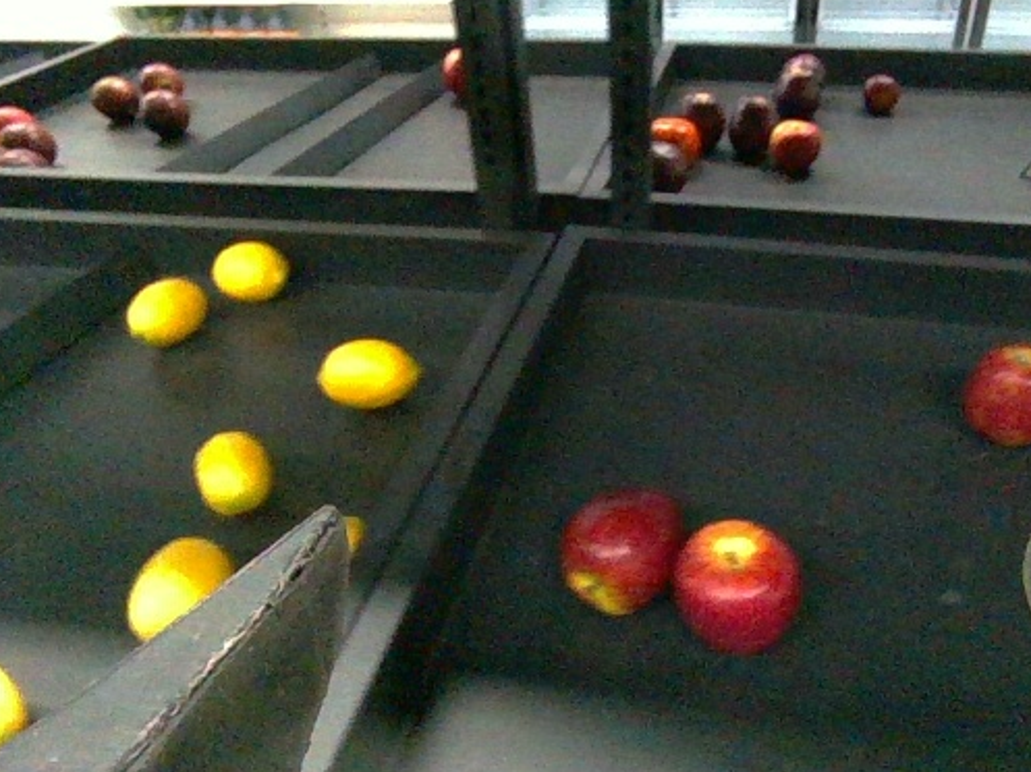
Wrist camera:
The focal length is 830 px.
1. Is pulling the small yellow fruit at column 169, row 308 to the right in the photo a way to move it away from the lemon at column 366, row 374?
No.
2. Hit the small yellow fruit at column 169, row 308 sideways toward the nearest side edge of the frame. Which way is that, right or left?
Left.
